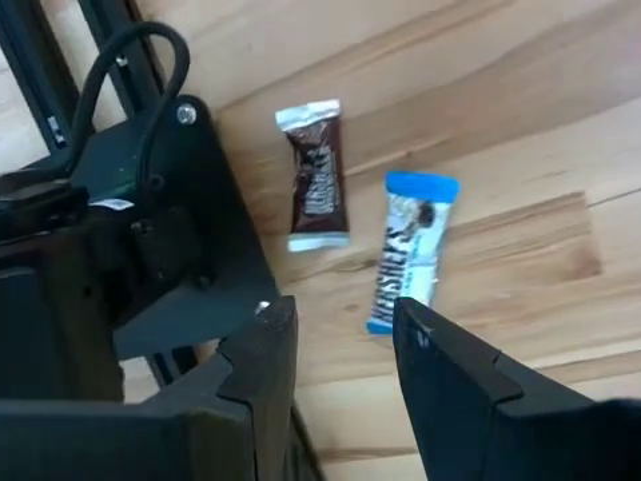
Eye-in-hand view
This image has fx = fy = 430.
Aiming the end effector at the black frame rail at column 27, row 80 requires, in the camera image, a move up.
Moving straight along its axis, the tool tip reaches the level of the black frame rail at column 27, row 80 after 14.8 centimeters.
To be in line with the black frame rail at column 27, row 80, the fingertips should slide 16.2 centimeters left.
